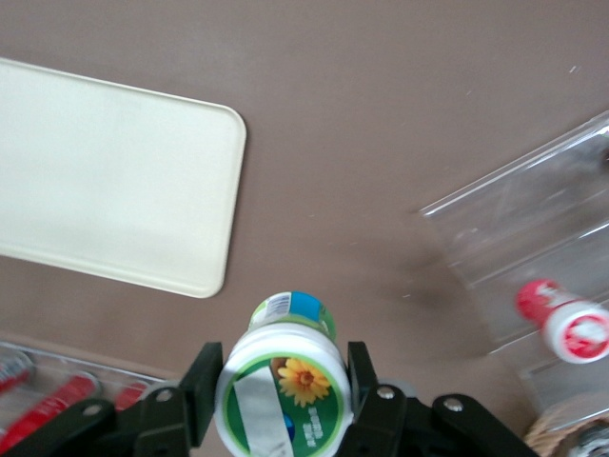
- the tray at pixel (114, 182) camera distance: 50.2 cm
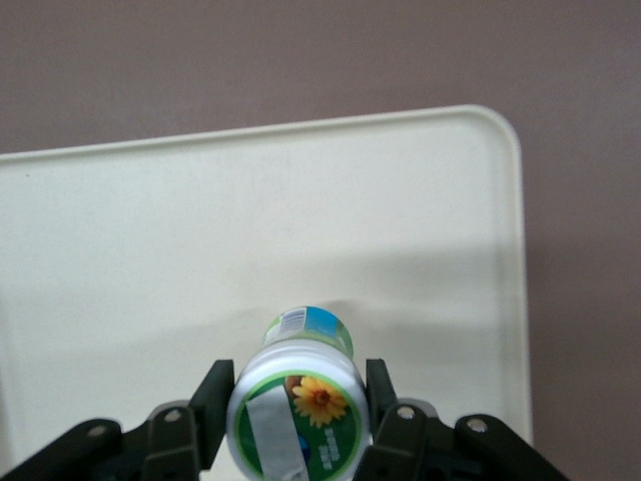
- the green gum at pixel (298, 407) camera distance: 13.6 cm
